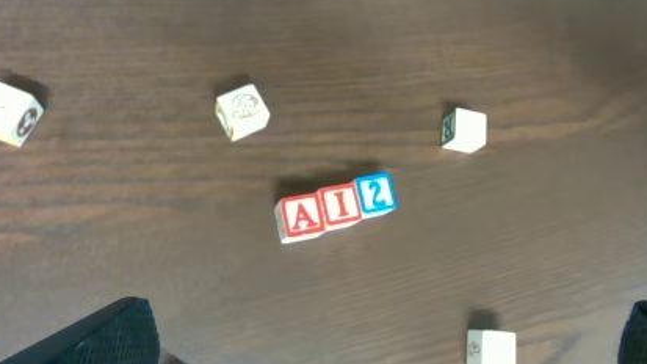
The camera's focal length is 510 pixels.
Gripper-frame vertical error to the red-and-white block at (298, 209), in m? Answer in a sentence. The gripper's vertical error to the red-and-white block at (298, 209), expressed in its own frame, is 0.135 meters down.
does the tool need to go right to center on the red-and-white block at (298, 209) nope
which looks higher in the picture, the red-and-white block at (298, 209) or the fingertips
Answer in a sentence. In the picture, the red-and-white block at (298, 209) appears higher than the fingertips.
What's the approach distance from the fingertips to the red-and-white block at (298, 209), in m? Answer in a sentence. Only counting the approach direction, the red-and-white block at (298, 209) is forward of the fingertip plane by 0.247 meters.
